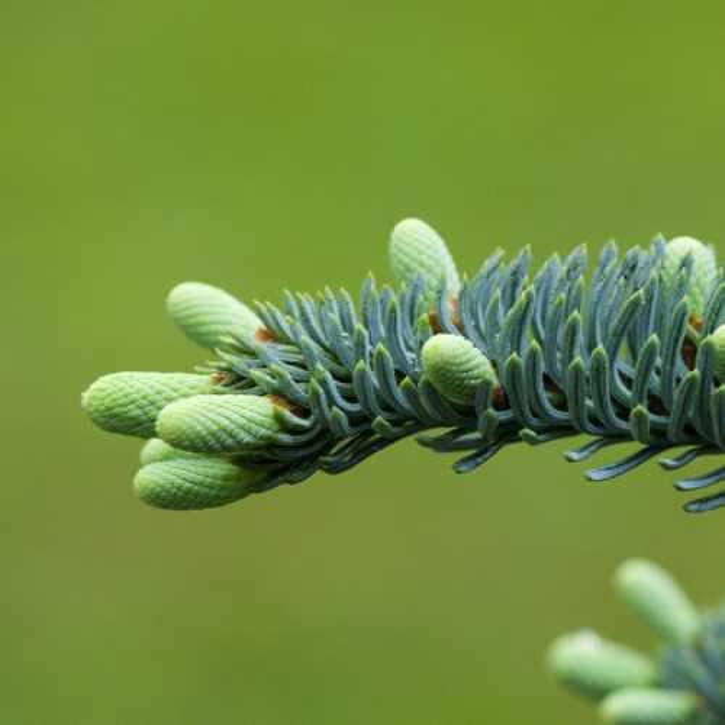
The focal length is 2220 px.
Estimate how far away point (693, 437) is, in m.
0.359
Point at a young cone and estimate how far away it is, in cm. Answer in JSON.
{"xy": [139, 399], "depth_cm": 36.3}
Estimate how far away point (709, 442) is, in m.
0.358
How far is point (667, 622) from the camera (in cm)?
27.6
